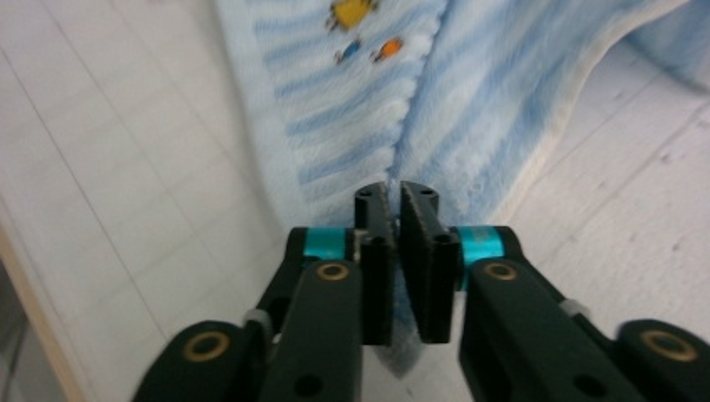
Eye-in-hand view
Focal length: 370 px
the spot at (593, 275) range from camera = 4.5 in
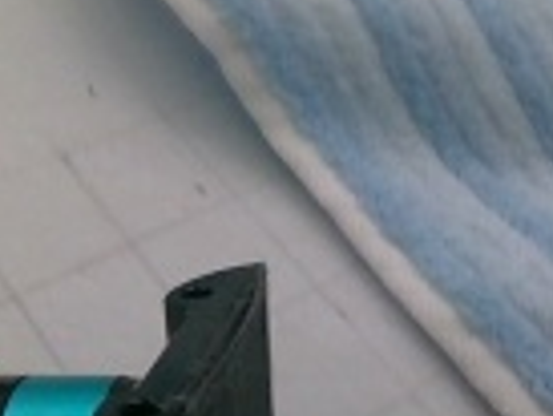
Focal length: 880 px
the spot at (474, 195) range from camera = 6.2 in
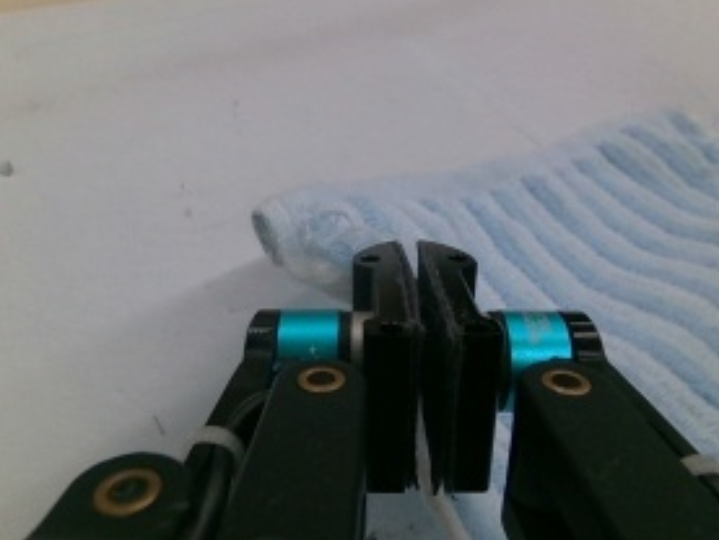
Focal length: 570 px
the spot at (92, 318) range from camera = 5.9 in
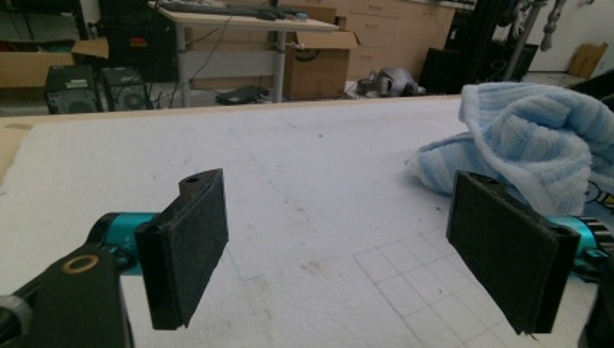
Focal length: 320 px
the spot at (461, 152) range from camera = 10.2 in
